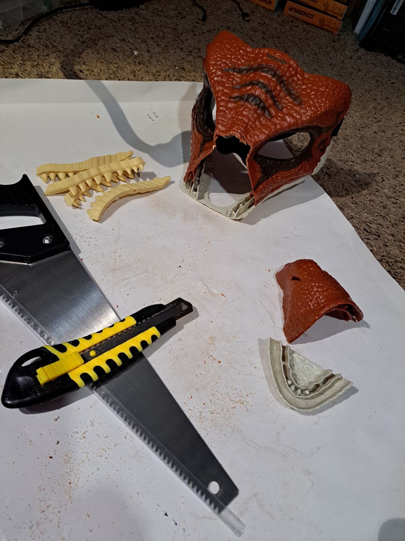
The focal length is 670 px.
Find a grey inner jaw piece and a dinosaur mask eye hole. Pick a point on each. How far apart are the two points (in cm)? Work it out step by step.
Grey inner jaw piece: at (235, 178), depth: about 72.2 cm
Dinosaur mask eye hole: at (290, 143), depth: about 80.1 cm
Offset in the image plane: about 8.8 cm
Depth offset = 80.1 - 72.2 = 7.9 cm
Distance = sqrt(offset in the image plane^2 + depth offset^2) = sqrt(8.8^2 + 7.9^2) = 11.8 cm
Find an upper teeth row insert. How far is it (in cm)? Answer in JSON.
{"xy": [96, 176], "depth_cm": 66.1}
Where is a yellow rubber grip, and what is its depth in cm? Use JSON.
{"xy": [93, 338], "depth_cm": 55.4}
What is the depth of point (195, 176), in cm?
67.5
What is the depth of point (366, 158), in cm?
80.7
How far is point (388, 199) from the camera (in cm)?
76.8
